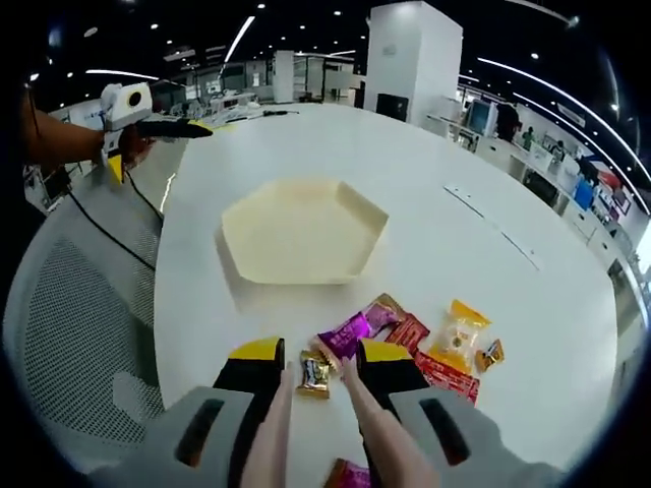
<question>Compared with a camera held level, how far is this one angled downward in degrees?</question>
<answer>43</answer>
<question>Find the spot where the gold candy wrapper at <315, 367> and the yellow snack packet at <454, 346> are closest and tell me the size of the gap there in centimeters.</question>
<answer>9.1</answer>
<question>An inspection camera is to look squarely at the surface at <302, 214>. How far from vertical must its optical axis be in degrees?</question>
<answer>1</answer>
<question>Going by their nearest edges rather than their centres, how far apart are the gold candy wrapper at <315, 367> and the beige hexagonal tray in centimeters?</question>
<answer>6.7</answer>
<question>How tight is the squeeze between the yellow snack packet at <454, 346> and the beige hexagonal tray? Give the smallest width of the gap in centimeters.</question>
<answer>10.3</answer>
